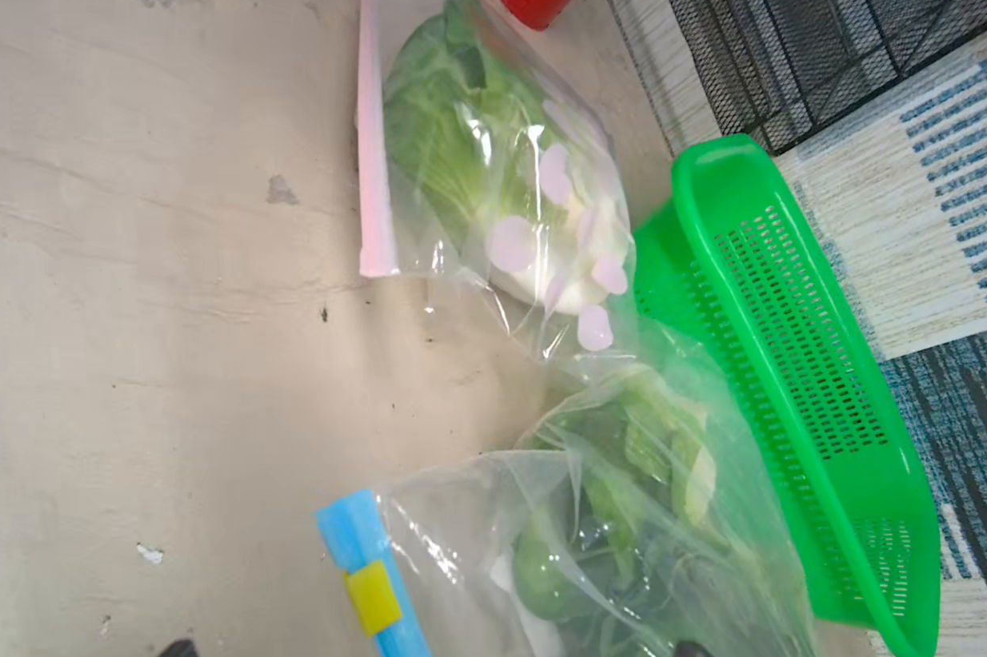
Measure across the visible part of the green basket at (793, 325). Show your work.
Actual size ~ 36.2 cm
Opposite edges: (672, 171), (932, 655)
Apparent size = sqrt((932 - 672)**2 + (655 - 171)**2) = 549 px
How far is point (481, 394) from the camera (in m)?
0.32
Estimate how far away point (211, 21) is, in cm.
28.0
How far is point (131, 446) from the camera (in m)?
0.20
